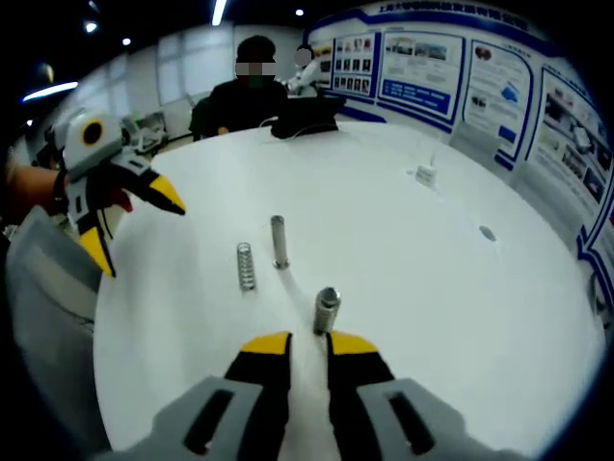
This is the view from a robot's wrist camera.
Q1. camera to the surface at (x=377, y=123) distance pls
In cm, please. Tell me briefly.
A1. Roughly 80.8 centimeters.

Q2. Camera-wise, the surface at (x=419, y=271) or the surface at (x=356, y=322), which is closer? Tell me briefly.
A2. The surface at (x=356, y=322), it seems.

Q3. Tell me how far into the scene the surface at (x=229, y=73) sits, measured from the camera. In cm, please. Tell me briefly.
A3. 306.1 centimeters, roughly.

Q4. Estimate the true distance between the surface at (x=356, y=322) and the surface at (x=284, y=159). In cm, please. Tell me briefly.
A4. ~34.8 centimeters

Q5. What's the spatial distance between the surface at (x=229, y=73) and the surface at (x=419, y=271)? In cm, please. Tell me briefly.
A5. It comes to 471.8 centimeters.

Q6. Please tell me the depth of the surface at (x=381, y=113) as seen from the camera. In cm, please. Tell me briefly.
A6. I'd estimate 231.9 centimeters.

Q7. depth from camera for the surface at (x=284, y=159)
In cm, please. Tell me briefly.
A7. The camera is 40.5 centimeters from the surface at (x=284, y=159).

